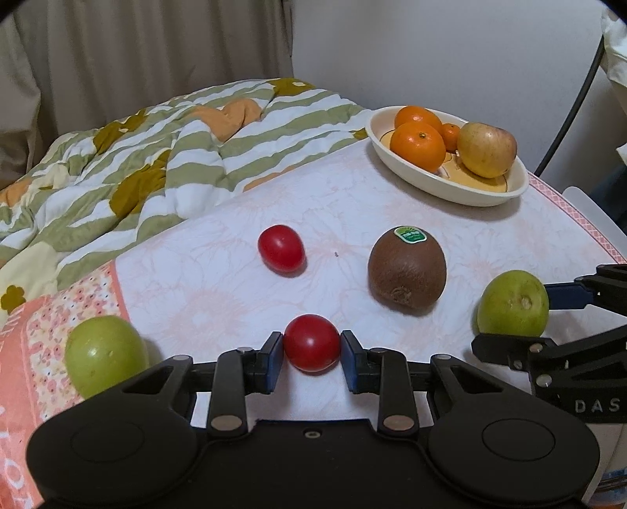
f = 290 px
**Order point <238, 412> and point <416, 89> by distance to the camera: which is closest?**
point <238, 412>

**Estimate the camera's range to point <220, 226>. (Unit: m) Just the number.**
0.232

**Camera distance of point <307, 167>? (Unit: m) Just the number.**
0.293

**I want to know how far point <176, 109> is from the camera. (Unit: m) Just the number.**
0.790

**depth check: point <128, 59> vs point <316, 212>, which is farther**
point <128, 59>

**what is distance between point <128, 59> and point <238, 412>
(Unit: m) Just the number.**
1.348

